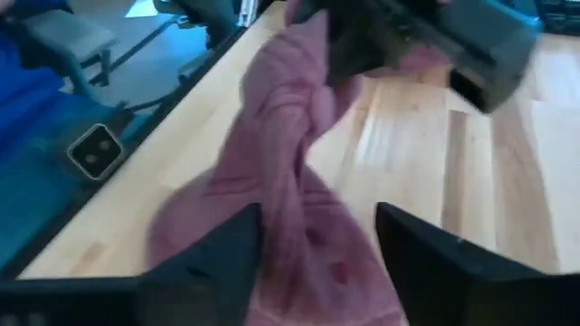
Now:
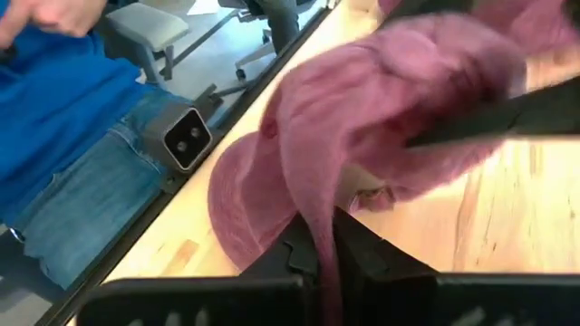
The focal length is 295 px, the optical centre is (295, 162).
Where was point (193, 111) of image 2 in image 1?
[101, 127]
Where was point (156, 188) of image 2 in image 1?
[68, 198]
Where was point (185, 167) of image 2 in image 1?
[95, 177]
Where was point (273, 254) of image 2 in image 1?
on the gripper
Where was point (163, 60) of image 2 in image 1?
[99, 65]
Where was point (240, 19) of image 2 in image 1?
[179, 25]
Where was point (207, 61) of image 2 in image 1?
[148, 66]
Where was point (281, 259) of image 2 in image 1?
on the gripper
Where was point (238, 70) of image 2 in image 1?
[180, 76]
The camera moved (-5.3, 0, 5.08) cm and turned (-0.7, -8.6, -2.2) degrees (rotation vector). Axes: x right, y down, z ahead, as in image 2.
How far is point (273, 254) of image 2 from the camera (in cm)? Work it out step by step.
In image 1: it moves with the camera, so can't triangulate
Depth ≈ 6.6 cm
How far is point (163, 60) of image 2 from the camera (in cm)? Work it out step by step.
In image 1: (99, 65)
Lens distortion: small
Without the rotation = (99, 65) rotated by (0.7, 8.6, 2.2) degrees = (160, 63)
Shift in x = 160 - 163 = -3 px, too small to triangulate
Depth ≈ 204.4 cm
